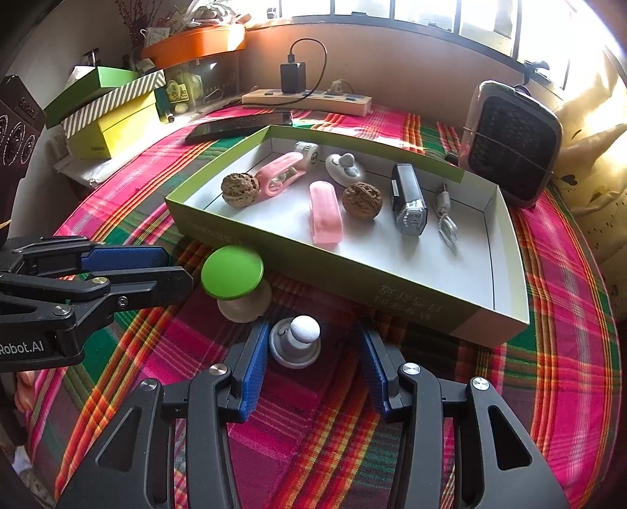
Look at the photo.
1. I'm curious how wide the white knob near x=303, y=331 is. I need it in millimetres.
12
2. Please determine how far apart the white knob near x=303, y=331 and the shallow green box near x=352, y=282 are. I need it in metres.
0.038
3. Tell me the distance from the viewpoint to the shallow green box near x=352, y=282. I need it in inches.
4.8
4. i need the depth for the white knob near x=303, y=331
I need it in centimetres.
9.8
